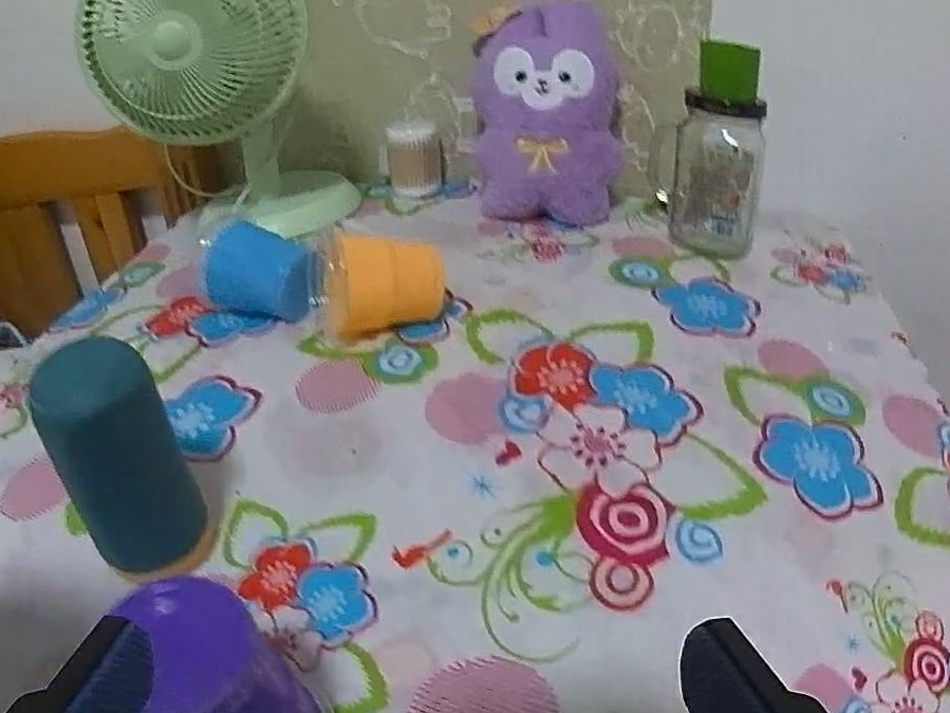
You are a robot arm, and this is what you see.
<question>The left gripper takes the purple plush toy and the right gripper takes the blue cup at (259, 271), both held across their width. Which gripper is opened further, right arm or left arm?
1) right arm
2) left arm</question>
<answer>2</answer>
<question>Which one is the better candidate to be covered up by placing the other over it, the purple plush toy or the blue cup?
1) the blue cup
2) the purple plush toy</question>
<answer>1</answer>
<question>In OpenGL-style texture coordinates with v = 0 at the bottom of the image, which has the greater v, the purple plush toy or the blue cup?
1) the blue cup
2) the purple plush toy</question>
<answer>2</answer>
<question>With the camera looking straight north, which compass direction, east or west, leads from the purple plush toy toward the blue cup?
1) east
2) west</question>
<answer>2</answer>
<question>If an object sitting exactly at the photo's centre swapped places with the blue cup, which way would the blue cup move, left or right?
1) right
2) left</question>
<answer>1</answer>
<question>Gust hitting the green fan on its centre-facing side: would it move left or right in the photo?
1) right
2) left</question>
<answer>2</answer>
